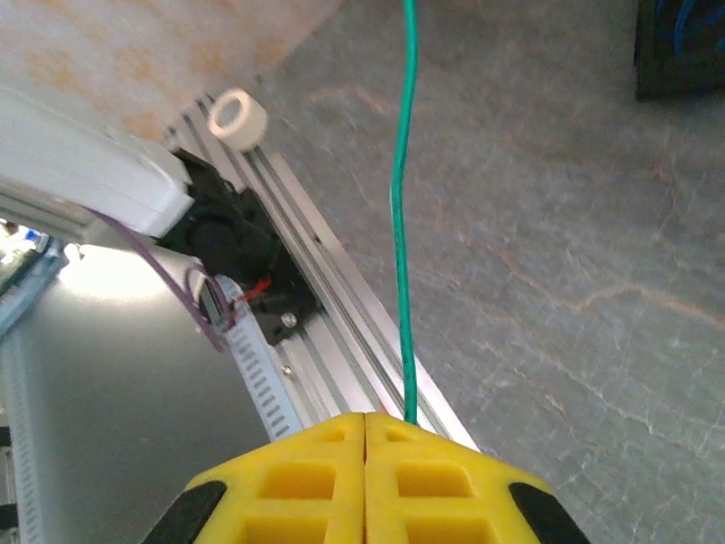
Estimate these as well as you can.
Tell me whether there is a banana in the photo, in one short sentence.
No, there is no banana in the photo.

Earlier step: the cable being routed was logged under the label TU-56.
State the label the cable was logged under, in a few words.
The label was TU-56.

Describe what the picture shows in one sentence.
A yellow gripper with closed jaws is seen over a grey, marble-patterned surface, with a green cable running up from the jaws and a metal frame, a black bracket and a roll of pale tape to the left.

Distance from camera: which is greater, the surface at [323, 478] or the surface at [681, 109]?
The surface at [681, 109]

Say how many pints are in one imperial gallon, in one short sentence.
There are eight pints in one imperial gallon.

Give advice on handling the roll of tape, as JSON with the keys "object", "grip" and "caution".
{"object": "roll of tape", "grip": "close the jaws gently on the outer sides of the roll", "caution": "avoid squashing it or knocking it off the metal frame"}

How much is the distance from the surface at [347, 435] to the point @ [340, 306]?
35.7 cm

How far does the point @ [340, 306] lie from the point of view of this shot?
43.6 cm

